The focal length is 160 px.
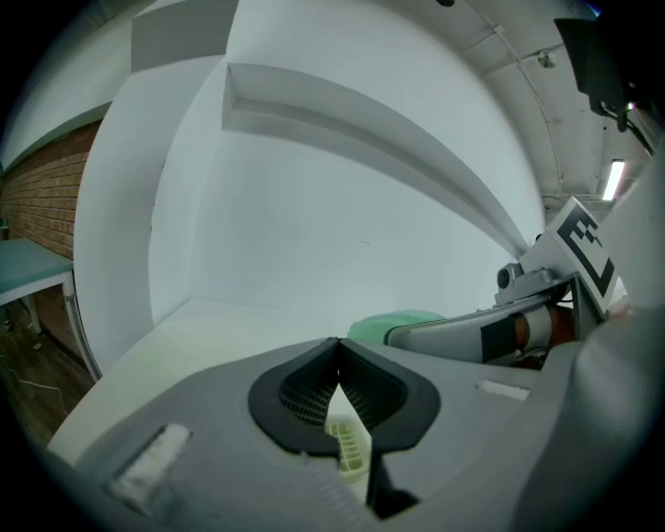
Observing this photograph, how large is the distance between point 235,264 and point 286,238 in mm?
182

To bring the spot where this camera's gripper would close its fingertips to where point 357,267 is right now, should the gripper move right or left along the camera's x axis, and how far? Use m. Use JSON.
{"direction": "right", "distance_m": 0.080}

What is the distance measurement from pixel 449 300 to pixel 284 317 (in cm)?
92.0

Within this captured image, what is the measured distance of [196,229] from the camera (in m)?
0.39

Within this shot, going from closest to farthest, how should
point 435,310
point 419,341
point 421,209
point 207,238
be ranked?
point 419,341 < point 207,238 < point 421,209 < point 435,310

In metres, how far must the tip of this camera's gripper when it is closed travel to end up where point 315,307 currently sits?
0.46

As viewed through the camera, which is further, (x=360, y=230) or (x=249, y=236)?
(x=360, y=230)

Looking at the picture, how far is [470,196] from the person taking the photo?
74.0cm

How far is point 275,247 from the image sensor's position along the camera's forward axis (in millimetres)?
479

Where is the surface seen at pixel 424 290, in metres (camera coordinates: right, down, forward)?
(0.450, 0.138, 0.715)

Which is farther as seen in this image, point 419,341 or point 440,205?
point 440,205

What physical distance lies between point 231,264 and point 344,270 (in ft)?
1.25

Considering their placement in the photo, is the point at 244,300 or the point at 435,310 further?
the point at 435,310

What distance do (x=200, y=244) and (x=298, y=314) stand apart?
39.3 cm

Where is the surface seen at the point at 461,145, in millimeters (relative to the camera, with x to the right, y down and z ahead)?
(558, -513, 475)

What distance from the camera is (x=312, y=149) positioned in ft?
1.51

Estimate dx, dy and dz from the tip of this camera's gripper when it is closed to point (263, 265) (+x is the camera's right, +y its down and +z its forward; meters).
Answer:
(-0.234, -0.045, 0.365)

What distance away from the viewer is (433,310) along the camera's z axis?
767 mm

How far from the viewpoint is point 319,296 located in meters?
0.55

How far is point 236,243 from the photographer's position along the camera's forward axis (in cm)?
43.7

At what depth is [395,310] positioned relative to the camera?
0.67 meters

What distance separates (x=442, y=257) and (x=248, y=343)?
892 mm

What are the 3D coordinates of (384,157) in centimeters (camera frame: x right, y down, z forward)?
(20.3, -42.4, 54.4)

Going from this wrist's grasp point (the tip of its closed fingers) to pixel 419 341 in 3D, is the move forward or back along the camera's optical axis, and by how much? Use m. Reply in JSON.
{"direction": "back", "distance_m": 0.032}

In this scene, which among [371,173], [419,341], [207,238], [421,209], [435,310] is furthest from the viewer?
[435,310]

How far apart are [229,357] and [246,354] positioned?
3.7cm

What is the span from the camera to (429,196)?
64.4 cm
